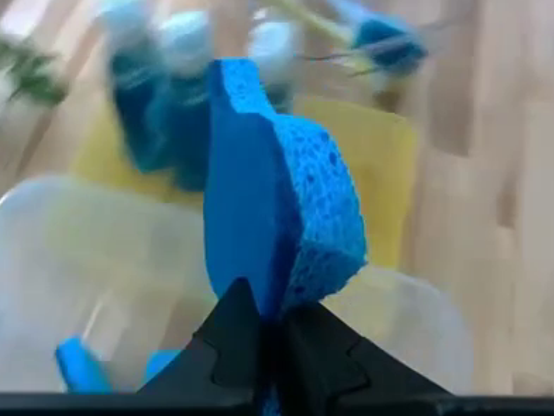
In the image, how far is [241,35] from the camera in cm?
50.0

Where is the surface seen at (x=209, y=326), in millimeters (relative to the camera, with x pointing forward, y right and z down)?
(77, -12, 20)

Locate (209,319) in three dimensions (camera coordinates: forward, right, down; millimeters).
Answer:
(80, -12, 20)

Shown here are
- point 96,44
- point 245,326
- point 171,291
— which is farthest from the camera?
point 96,44

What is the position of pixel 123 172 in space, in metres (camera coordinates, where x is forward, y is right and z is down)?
(0.413, -0.143, -0.033)

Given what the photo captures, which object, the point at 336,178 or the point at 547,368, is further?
the point at 547,368

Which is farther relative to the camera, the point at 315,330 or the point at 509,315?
the point at 509,315

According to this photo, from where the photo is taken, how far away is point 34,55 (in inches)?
15.31

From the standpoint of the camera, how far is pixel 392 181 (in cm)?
43.8

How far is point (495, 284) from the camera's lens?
40.1cm

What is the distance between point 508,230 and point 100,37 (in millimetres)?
448

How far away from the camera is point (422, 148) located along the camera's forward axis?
0.456m

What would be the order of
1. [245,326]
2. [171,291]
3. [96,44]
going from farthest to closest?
[96,44]
[171,291]
[245,326]

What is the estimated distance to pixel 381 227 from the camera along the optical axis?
0.413 meters

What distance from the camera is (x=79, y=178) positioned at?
406mm

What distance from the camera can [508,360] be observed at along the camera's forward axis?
0.373m

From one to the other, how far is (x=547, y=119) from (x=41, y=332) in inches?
20.18

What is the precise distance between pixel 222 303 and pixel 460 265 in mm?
359

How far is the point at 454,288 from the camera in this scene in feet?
1.299

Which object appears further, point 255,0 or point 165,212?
point 255,0

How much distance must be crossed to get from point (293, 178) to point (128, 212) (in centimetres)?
33.8

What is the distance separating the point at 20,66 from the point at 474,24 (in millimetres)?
474

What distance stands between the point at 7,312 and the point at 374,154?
1.160 feet
